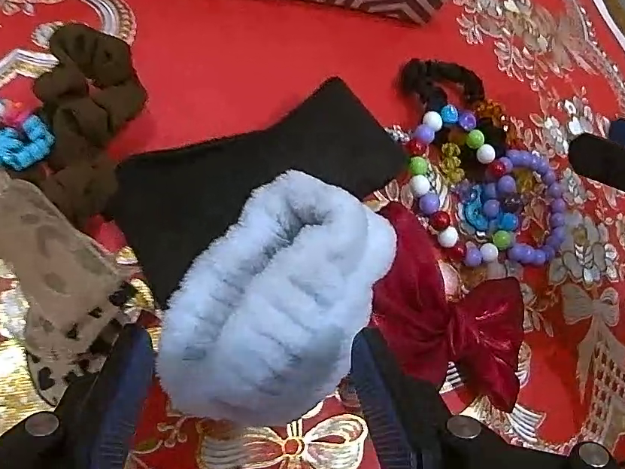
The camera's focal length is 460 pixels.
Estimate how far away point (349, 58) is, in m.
0.226
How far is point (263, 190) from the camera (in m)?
0.131
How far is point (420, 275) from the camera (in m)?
0.177
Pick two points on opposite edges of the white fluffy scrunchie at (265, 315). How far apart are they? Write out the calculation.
True size ≈ 7.6 cm
Edge pixels: (225, 419), (320, 181)
Size in pixels = √((320 − 225)² + (419 − 181)²) = 256 px
